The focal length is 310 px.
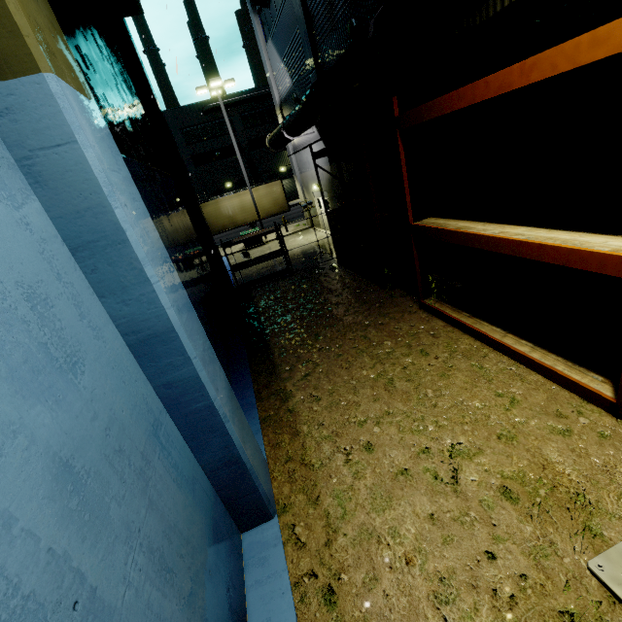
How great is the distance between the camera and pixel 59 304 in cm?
213

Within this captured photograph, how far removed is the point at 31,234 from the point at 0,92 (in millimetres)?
972

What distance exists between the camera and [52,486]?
155 centimetres

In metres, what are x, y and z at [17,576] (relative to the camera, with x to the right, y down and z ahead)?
(-1.16, 1.06, 1.23)

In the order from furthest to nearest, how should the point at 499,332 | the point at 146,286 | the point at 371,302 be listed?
the point at 371,302 > the point at 499,332 > the point at 146,286

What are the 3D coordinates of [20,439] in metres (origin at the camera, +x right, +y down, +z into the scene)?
(-1.37, 0.61, 1.47)

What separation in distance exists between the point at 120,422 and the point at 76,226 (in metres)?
1.57

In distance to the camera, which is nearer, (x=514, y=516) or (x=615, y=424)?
(x=514, y=516)

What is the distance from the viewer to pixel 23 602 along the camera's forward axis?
122cm

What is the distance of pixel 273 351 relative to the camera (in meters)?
8.26

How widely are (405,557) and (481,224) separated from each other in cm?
542

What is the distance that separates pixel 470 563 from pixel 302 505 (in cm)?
205

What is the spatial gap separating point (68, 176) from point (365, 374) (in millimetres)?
5512

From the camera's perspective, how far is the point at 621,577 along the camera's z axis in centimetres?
279

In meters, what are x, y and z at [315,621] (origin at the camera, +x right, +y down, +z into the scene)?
(0.04, 3.14, 3.14)

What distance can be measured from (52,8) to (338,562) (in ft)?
27.6

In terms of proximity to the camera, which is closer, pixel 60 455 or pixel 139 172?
pixel 60 455

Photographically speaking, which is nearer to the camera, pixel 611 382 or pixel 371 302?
pixel 611 382

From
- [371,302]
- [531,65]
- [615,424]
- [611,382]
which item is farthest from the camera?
[371,302]

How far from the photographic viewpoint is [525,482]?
3.77m

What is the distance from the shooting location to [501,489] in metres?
3.77

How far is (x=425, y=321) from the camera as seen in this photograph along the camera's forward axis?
7574mm

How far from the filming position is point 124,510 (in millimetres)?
2004
